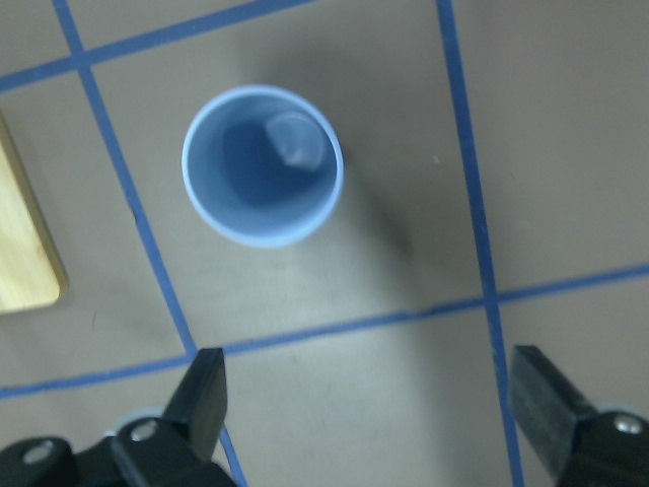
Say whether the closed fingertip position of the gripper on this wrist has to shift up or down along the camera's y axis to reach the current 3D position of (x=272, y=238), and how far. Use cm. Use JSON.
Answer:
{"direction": "up", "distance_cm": 4.0}

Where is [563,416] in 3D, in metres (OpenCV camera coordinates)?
(0.053, 0.040, 0.110)

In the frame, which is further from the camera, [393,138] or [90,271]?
[90,271]

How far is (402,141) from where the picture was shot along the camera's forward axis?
1.055 feet

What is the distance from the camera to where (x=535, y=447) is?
126 mm

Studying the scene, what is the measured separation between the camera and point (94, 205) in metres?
0.347

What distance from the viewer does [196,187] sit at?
235 millimetres

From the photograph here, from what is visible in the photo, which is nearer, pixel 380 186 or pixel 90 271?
pixel 380 186

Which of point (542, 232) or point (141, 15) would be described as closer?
point (141, 15)

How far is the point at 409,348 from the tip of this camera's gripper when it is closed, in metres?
0.221

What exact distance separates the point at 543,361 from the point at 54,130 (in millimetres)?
341

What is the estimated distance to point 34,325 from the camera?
38.1 centimetres

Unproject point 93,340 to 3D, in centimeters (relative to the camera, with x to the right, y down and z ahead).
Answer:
(-19.3, 8.0, 38.2)

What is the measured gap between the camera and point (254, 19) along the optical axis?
0.992ft

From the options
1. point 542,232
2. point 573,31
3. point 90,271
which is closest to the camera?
point 573,31

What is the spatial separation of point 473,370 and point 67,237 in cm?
32.8

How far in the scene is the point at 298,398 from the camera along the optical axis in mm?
390

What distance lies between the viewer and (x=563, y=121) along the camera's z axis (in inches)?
12.28

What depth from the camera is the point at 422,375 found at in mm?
378

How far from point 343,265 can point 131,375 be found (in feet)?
0.661

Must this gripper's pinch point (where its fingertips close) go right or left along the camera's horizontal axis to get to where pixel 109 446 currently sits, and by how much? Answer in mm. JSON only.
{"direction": "left", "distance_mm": 57}

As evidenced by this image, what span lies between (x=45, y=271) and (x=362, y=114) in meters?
0.263

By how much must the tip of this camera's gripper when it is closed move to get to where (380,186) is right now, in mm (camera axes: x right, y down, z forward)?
(22, -78, 173)

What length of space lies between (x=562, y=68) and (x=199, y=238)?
272mm

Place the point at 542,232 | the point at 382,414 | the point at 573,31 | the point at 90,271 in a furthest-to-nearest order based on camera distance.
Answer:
1. the point at 382,414
2. the point at 90,271
3. the point at 542,232
4. the point at 573,31

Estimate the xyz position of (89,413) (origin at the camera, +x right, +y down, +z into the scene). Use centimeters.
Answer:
(-20.8, 14.7, 40.6)

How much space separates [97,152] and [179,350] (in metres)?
0.163
